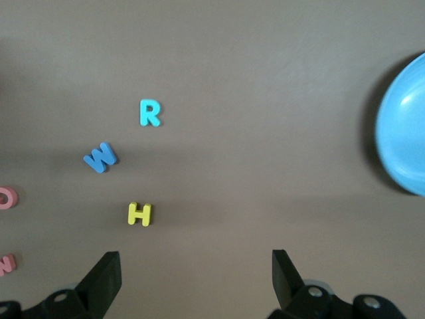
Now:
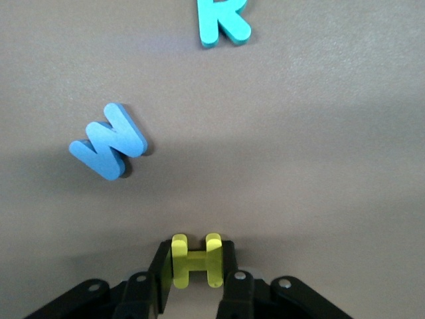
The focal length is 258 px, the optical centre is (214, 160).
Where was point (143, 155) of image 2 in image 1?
[114, 164]
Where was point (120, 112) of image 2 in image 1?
[106, 146]
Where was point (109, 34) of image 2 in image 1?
[105, 114]
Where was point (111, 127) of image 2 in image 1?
[102, 152]
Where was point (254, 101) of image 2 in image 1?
[160, 147]
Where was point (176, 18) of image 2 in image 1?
[133, 112]
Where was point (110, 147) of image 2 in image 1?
[101, 160]
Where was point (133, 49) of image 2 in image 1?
[114, 122]
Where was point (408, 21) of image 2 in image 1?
[219, 126]
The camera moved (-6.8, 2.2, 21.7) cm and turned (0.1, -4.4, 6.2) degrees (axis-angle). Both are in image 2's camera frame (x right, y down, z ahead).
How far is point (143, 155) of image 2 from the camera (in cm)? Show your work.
Match in image 1: (114, 164)
Lens distortion: small
With the camera's turn undone = (114, 164) rotated by (-0.1, 4.4, -6.2) degrees = (137, 174)
Shift in y = 174 − 155 = 19 px
Pixels from centre = 174 − 160 = 14 px
Depth = (focal length × move down − pixels from centre × move ahead) / shift = (258 × 2.2 − 14 × 21.7) / 19 = (567.6 − 303.8) / 19 = 263.8 / 19 = 13.9 cm
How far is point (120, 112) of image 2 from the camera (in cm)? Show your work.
Match in image 1: (106, 146)
Lens distortion: small
With the camera's turn undone = (106, 146) rotated by (-0.1, 4.4, -6.2) degrees = (128, 157)
Shift in y = 157 − 112 = 45 px
Pixels from centre = 157 − 160 = -3 px
Depth = (focal length × move down − pixels from centre × move ahead) / shift = (258 × 2.2 − (-3) × 21.7) / 45 = (567.6 − (-65.1)) / 45 = 632.7 / 45 = 14.1 cm
